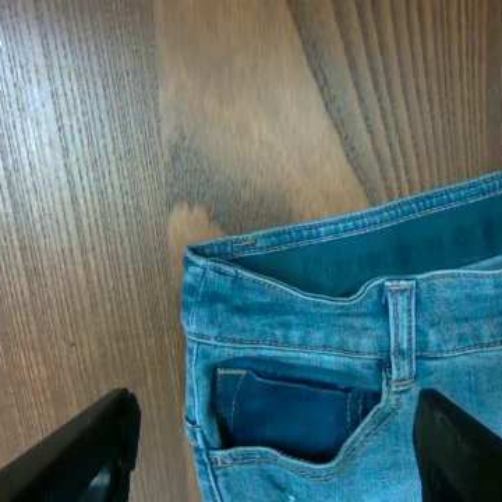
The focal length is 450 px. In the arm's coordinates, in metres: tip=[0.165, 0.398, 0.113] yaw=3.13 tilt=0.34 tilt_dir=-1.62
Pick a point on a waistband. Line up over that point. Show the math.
Waistband: at (285, 285)
Where the gripper would land: (273, 297)
Offset right in the image: about 0.005 m
Offset up in the image: about 0.005 m
Image right, in the arm's axes = (cos(yaw), sin(yaw)) = (cos(3.13), sin(3.13)) = (-1.000, 0.012)
Image up, in the arm's axes = (-sin(yaw), cos(yaw)) = (-0.012, -1.000)
Move = offset right * image right + offset up * image up = 0.005 * (-1.000, 0.012) + 0.005 * (-0.012, -1.000) = (-0.005, -0.005) m
Goal = tip + move = (0.165, 0.398) + (-0.005, -0.005) = (0.160, 0.393) m
Length of the move = sqrt((-0.005)^2 + (-0.005)^2) = 0.007 m
Already lined up (within 0.02 m)? 0.007 < 0.02, so yes
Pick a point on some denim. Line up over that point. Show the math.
Denim: at (427, 292)
Where the gripper would land: (273, 297)
Offset right in the image: about 0.070 m
Offset up in the image: about 0.003 m
Image right, in the arm's axes = (cos(yaw), sin(yaw)) = (cos(3.13), sin(3.13)) = (-1.000, 0.012)
Image up, in the arm's axes = (-sin(yaw), cos(yaw)) = (-0.012, -1.000)
Move = offset right * image right + offset up * image up = 0.070 * (-1.000, 0.012) + 0.003 * (-0.012, -1.000) = (-0.070, -0.002) m
Goal = tip + move = (0.165, 0.398) + (-0.070, -0.002) = (0.095, 0.396) m
Length of the move = sqrt((-0.070)^2 + (-0.002)^2) = 0.070 m
Already lined up (within 0.02 m)? 0.070 >= 0.02, so no
